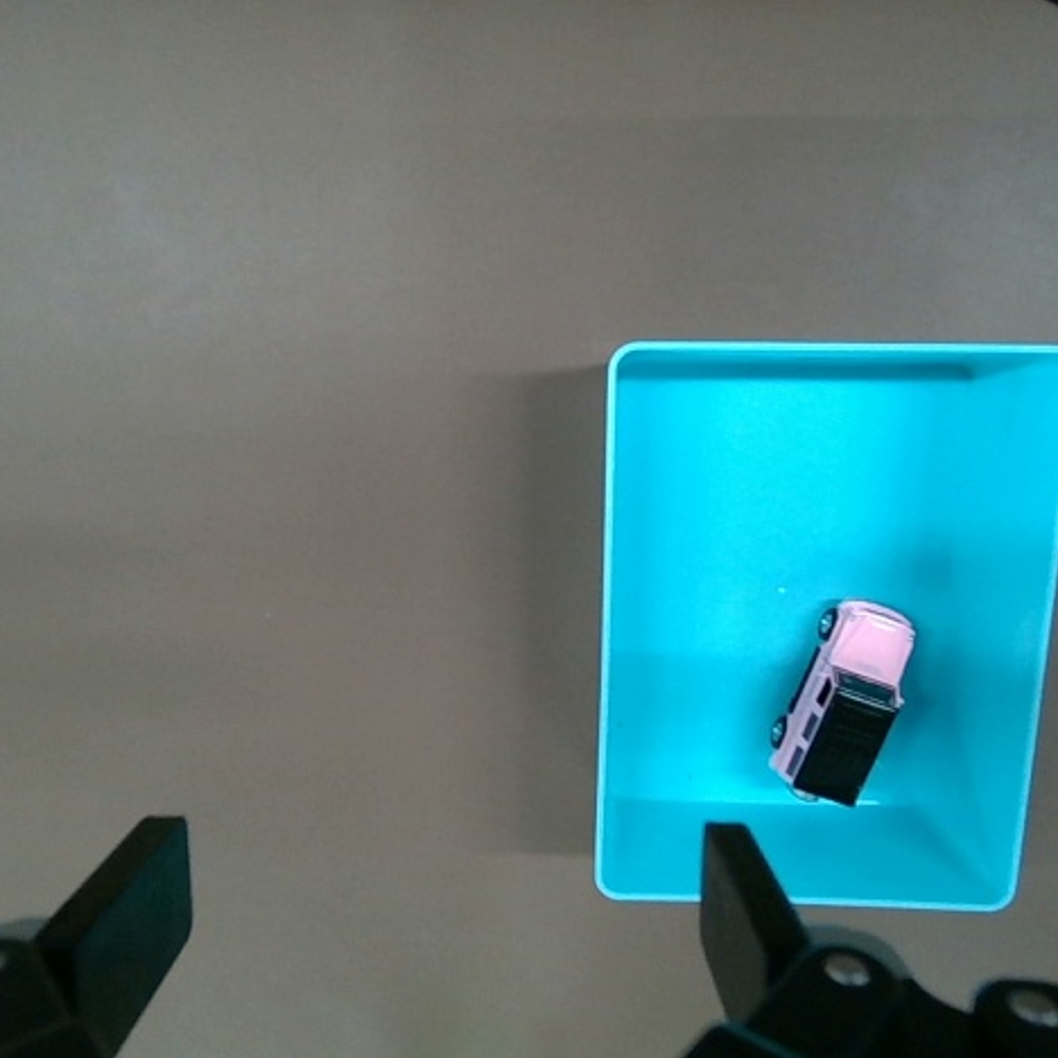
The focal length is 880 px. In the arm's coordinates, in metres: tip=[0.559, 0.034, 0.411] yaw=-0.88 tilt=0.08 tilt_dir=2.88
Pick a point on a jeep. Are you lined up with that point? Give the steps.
Jeep: at (848, 704)
Spot straight below the gripper: (532, 510)
Error right in the picture ≈ 0.196 m
Error up in the picture ≈ -0.114 m
Picture right, in the arm's axes = (cos(yaw), sin(yaw)) = (cos(-0.88), sin(-0.88)) = (0.637, -0.771)
Picture up, in the arm's axes = (-sin(yaw), cos(yaw)) = (0.771, 0.637)
Move = error right × picture right + error up × picture up = 0.196 × (0.637, -0.771) + (-0.114) × (0.771, 0.637) = (0.037, -0.224) m
Target = tip + move = (0.559, 0.034) + (0.037, -0.224) = (0.596, -0.190) m
Length of the move = √(0.037² + (-0.224)²) = 0.227 m
Lined up (within 0.02 m)? 0.227 ≥ 0.02, so no
